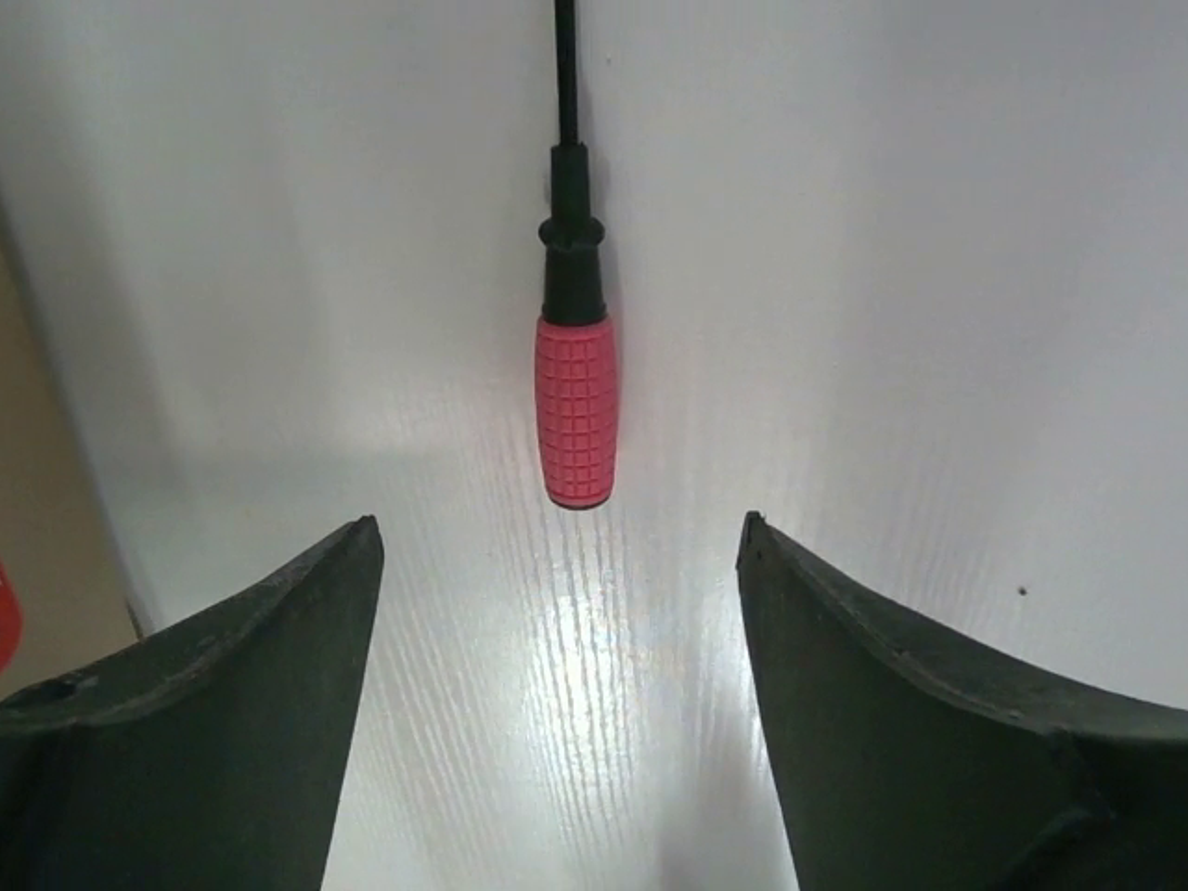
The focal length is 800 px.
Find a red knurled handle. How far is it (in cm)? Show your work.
Position in the image: (574, 351)
Edges: (537, 413), (617, 413)
Apparent size = 617 − 537 = 80 px
True size ≈ 2.1 cm
Distance = focal length × true size ÷ apparent size = 800 × 2.1 ÷ 80 = 21.0 cm
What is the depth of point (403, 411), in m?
0.238
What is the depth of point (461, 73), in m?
0.186
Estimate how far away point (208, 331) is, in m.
0.229
